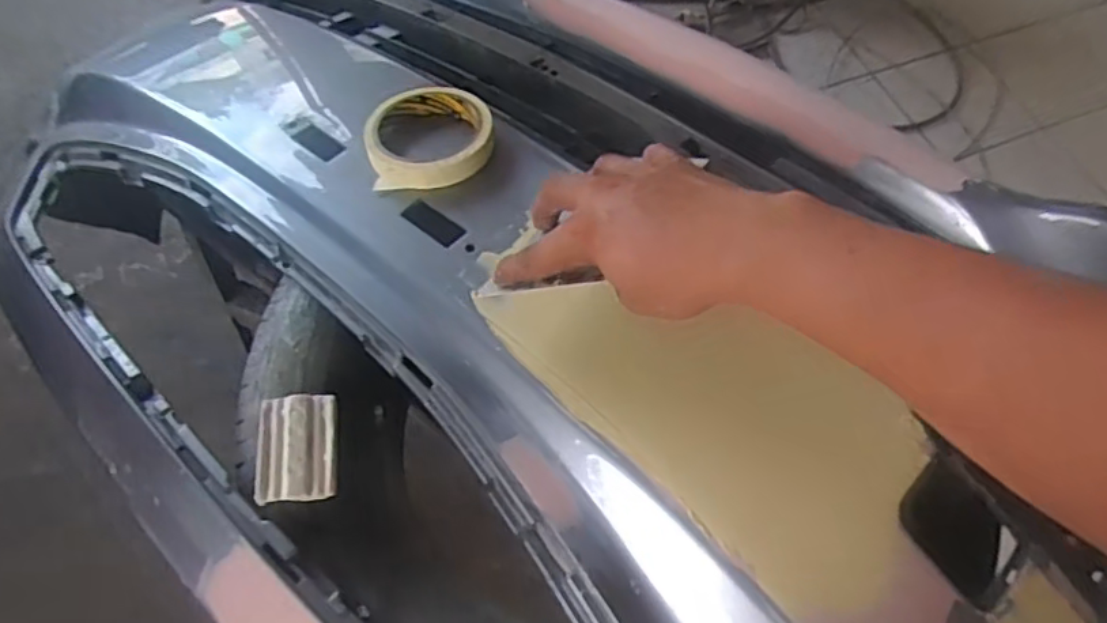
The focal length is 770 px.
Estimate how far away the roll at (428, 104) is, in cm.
58.3
